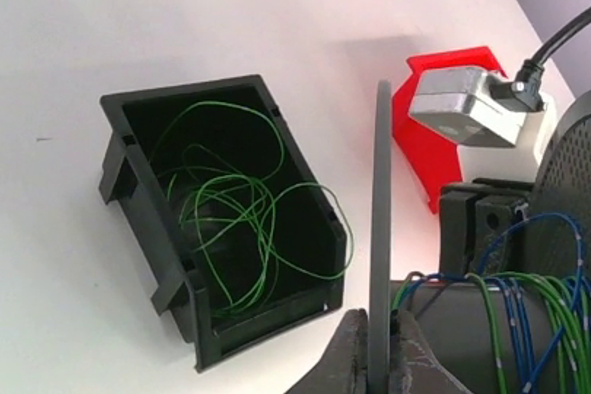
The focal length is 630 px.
If a grasp were aimed at the exact centre of this view, on which side of the gripper would the black bin at pixel (175, 151) be, left or right?
Left

Taking max over x of the image's centre point and the black bin at pixel (175, 151), which would be picked, the object or the centre?
The centre

